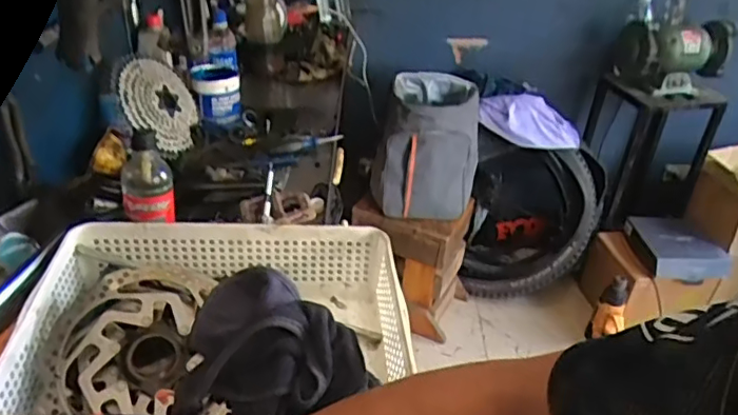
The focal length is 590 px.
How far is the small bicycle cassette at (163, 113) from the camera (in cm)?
108.6
